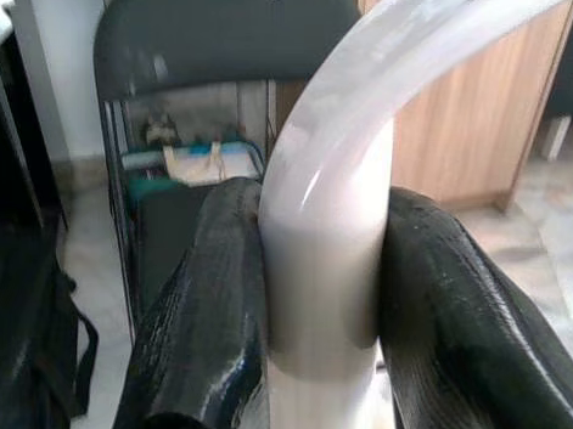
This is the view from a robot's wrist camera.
Input: How far is point (309, 353) from where the picture was taken?
(a) 124mm (b) 83mm
Output: b
Input: how far away is point (375, 223) from the camera in this shot
(a) 155mm (b) 73mm
Output: b
Input: What's the distance from my viewpoint to point (358, 223)?
(a) 119mm (b) 70mm
Output: b
Input: How long would a straight line from point (375, 223) to point (309, 353) be?
(a) 39mm (b) 26mm
Output: b
